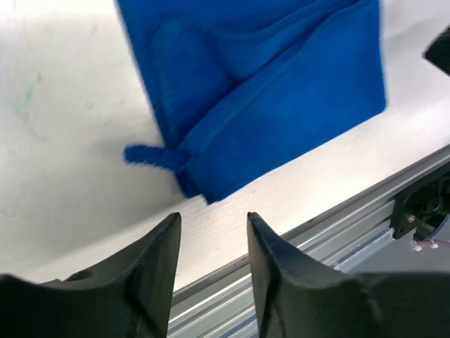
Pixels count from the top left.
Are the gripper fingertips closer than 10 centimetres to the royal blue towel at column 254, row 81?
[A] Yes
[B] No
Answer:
[A] Yes
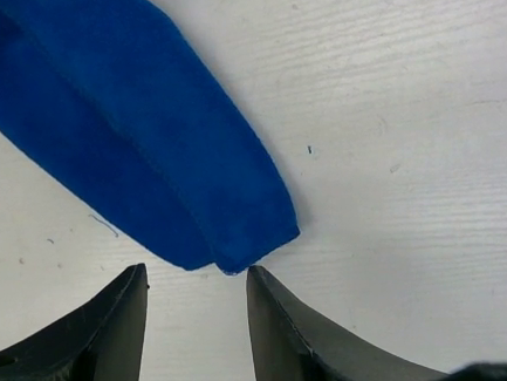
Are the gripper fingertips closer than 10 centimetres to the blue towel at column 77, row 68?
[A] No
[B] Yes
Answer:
[A] No
